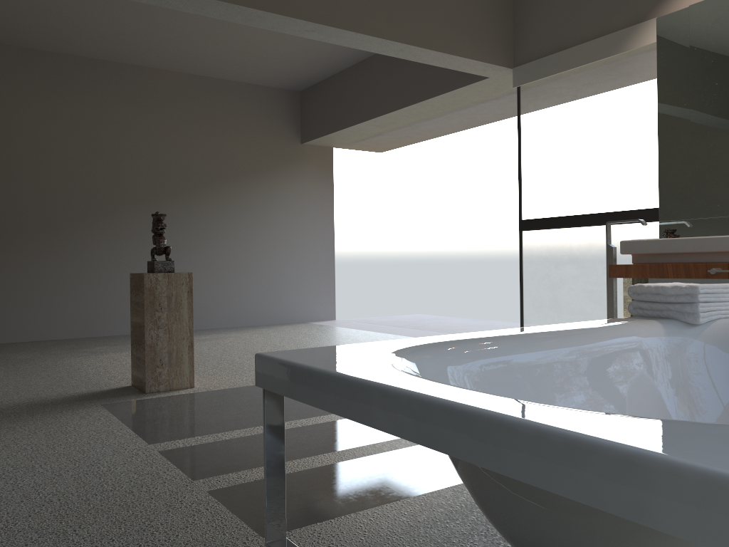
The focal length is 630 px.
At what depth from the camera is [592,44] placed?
4.54 meters

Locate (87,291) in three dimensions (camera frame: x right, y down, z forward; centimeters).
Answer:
(-296, 26, 675)

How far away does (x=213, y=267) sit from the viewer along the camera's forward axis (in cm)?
754

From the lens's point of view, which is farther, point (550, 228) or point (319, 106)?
point (319, 106)

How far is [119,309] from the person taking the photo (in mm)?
6936

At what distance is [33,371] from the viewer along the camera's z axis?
4524 millimetres

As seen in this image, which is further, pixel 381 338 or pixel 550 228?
pixel 381 338

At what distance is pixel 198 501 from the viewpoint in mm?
1952

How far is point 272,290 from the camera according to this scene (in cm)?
796

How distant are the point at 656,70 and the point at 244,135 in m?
6.16

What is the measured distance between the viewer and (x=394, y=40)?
14.7ft

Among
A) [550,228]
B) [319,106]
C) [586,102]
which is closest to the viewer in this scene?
[550,228]

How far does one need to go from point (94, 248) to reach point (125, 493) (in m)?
5.31

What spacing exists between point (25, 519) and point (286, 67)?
6.16 meters

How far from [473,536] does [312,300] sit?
6.69m

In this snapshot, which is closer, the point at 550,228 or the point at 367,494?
the point at 367,494

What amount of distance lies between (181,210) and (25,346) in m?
2.23

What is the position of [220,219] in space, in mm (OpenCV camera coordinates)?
(-1733, -579, 7588)

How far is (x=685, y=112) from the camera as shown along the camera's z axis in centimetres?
398

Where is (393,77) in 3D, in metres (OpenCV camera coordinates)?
(0.30, -1.96, 6.53)

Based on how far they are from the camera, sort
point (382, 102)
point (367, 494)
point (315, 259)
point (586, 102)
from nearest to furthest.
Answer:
point (367, 494) → point (382, 102) → point (586, 102) → point (315, 259)

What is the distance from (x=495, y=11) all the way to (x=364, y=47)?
1.23 metres

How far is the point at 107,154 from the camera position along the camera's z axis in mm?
6871
